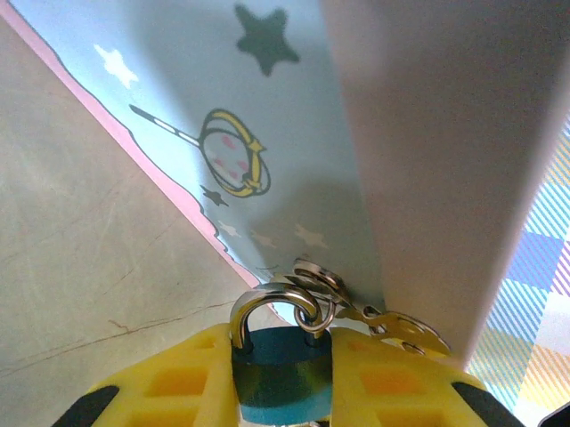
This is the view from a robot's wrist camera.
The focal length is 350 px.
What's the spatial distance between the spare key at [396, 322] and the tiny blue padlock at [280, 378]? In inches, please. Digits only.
1.1
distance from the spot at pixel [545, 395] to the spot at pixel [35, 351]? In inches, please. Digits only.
27.7
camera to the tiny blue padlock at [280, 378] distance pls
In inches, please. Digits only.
2.9
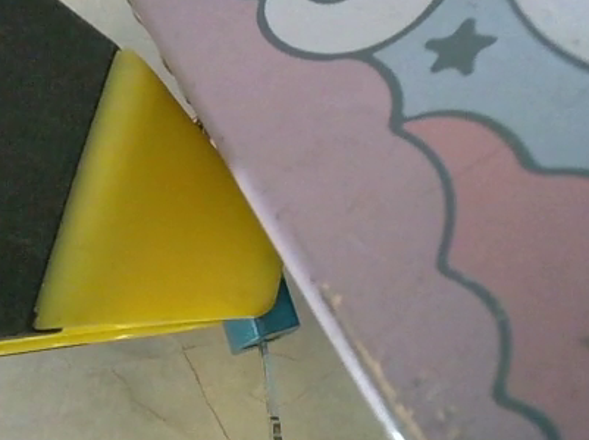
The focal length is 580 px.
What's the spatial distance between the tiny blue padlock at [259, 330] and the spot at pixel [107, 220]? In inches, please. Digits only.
1.4
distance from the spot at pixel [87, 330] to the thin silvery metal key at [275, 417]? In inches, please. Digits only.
2.4
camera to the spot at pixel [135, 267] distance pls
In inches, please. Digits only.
2.8
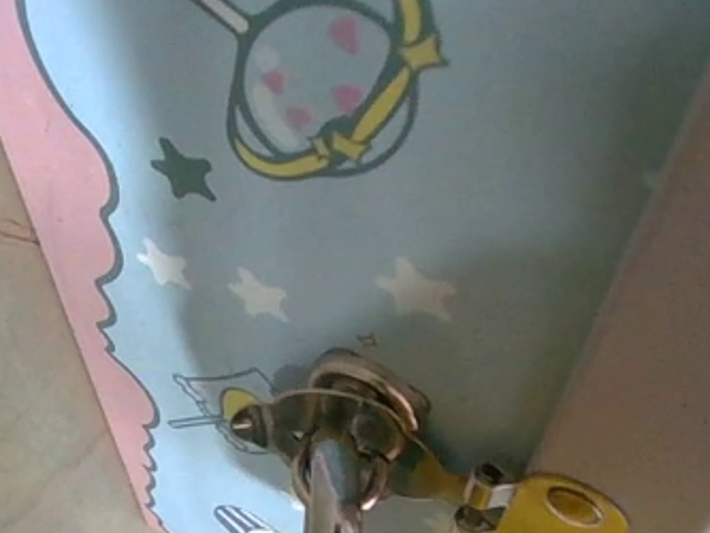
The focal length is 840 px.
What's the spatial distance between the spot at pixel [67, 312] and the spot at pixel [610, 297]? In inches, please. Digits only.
2.8
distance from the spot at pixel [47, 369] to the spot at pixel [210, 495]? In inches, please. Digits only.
1.2
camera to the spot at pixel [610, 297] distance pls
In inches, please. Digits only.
2.2
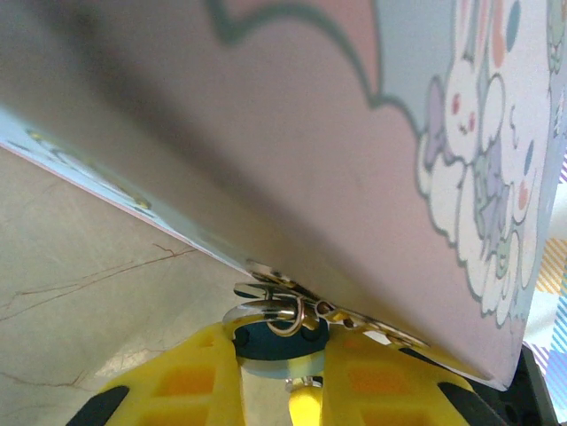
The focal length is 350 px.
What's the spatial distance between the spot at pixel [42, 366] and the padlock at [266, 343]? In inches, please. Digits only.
2.0
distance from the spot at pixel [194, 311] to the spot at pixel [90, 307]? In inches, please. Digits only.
1.3
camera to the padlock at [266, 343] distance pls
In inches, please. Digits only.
3.2
